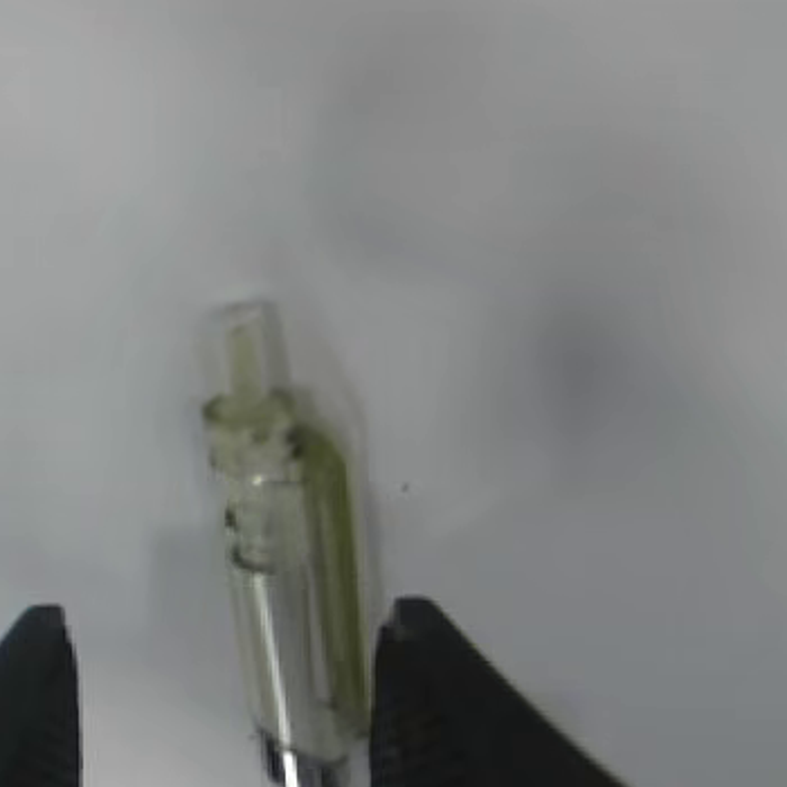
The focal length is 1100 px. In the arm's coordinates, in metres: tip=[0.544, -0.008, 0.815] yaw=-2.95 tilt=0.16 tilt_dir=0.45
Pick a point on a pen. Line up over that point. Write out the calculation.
Pen: at (293, 716)
Going straight down, the gripper lands at: (233, 569)
Error right in the picture ≈ 0.008 m
Error up in the picture ≈ -0.020 m
Picture right, in the arm's axes = (cos(yaw), sin(yaw)) = (cos(-2.95), sin(-2.95)) = (-0.982, -0.190)
Picture up, in the arm's axes = (-sin(yaw), cos(yaw)) = (0.190, -0.982)
Move = error right × picture right + error up × picture up = 0.008 × (-0.982, -0.190) + (-0.020) × (0.190, -0.982) = (-0.012, 0.018) m
New position = tip + move = (0.544, -0.008) + (-0.012, 0.018) = (0.532, 0.010) m
Length of the move = √((-0.012)² + 0.018²) = 0.022 m
Lined up before moving (within 0.02 m)? 0.022 ≥ 0.02, so no
